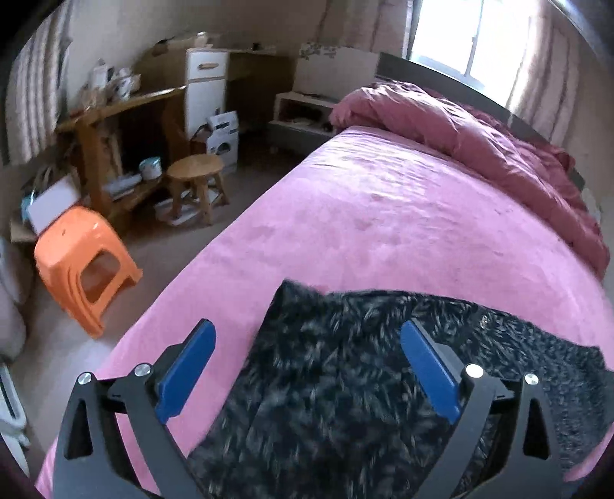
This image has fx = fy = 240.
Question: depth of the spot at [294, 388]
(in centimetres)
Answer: 11.6

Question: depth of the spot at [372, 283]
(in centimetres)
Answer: 20.1

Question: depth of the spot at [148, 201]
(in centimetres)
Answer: 85.6

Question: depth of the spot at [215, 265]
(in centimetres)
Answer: 19.4

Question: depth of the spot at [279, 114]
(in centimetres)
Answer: 123.3

